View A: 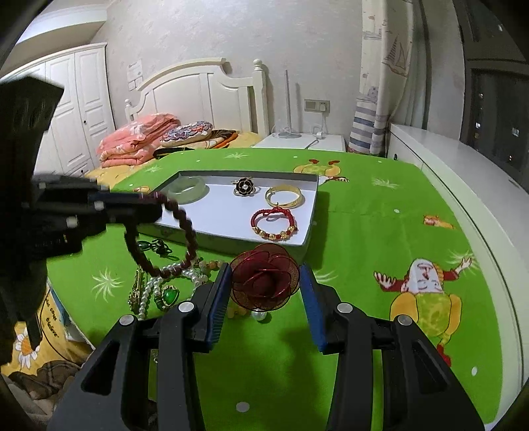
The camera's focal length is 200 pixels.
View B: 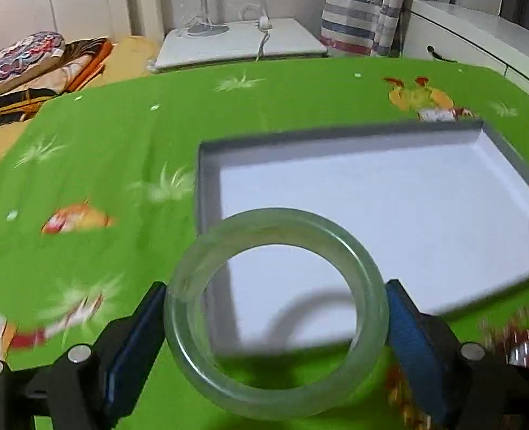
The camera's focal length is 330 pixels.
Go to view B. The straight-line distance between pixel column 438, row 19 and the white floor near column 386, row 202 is 26.8 inches.
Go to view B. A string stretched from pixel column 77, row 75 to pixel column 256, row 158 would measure 34.4 inches.
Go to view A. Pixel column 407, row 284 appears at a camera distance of 7.0 inches.
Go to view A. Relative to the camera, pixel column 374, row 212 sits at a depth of 11.2 inches.
